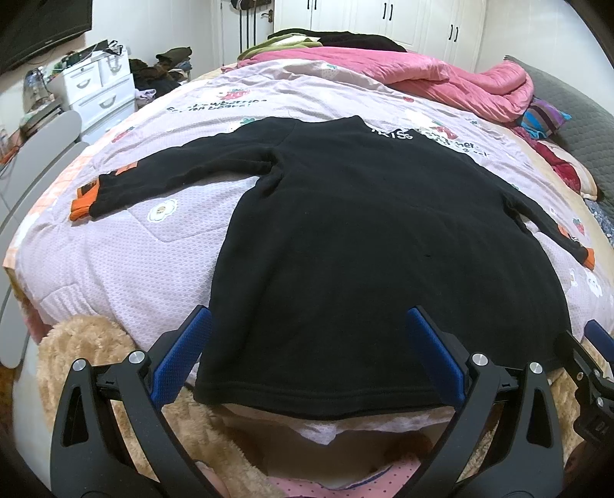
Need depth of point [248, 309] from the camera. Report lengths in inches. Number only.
6.5

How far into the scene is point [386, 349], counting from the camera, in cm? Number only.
15.4

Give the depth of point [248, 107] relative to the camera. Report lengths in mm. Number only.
460

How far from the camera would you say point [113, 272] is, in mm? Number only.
178

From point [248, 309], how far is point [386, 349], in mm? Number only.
106

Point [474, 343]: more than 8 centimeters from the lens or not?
Yep

